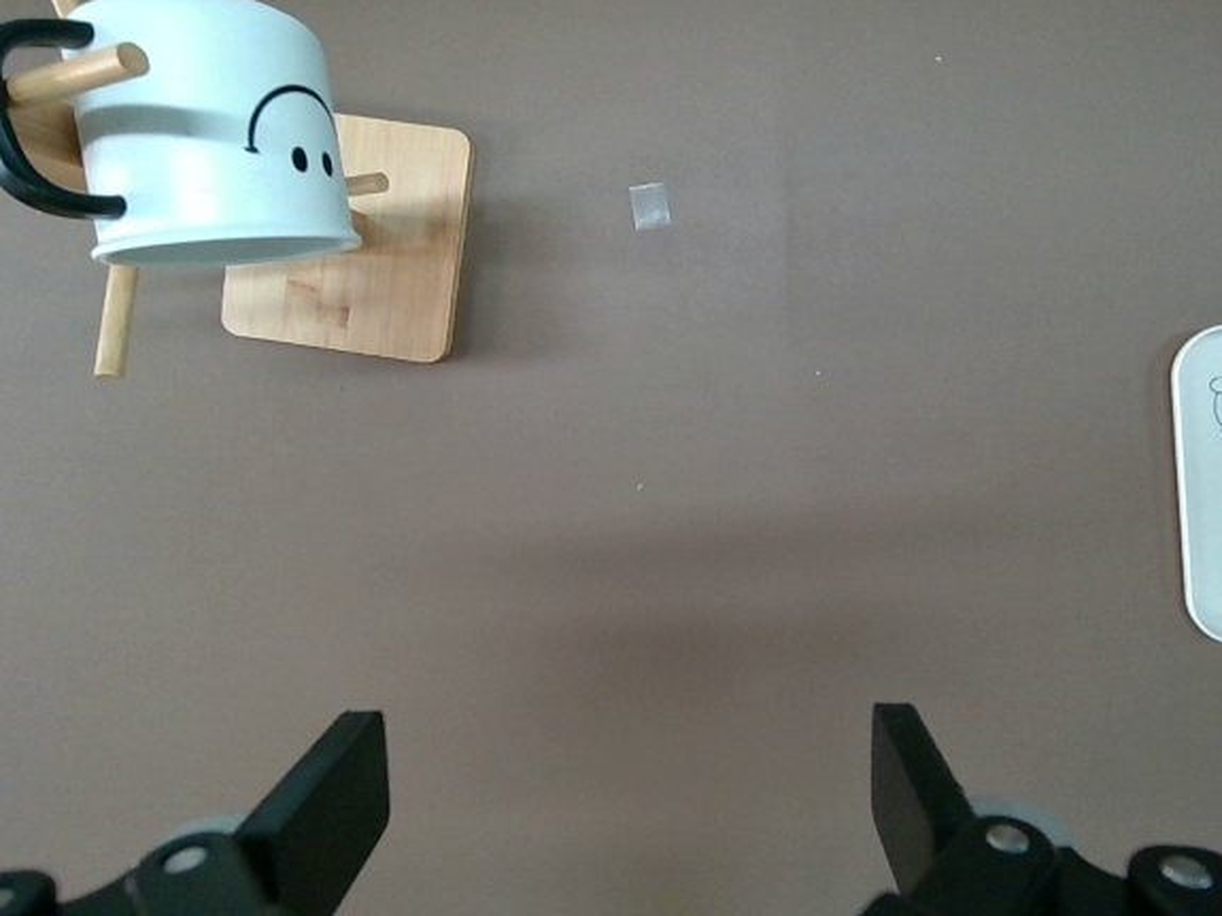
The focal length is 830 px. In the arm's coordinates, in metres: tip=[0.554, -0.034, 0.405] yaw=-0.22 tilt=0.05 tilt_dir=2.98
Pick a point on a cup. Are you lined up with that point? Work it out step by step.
Cup: pixel (209, 151)
Spot straight below the gripper: (704, 449)
Gap right in the image ≈ -0.162 m
Gap up in the image ≈ 0.146 m
Image right, in the arm's axes = (cos(yaw), sin(yaw)) = (cos(-0.22), sin(-0.22)) = (0.976, -0.218)
Image up, in the arm's axes = (-sin(yaw), cos(yaw)) = (0.218, 0.976)
Move = gap right · image right + gap up · image up = -0.162 · (0.976, -0.218) + 0.146 · (0.218, 0.976) = (-0.126, 0.178) m
Goal = tip + move = (0.554, -0.034) + (-0.126, 0.178) = (0.428, 0.144) m
Distance to move = √((-0.126)² + 0.178²) = 0.218 m
Lined up (within 0.02 m)? 0.218 ≥ 0.02, so no
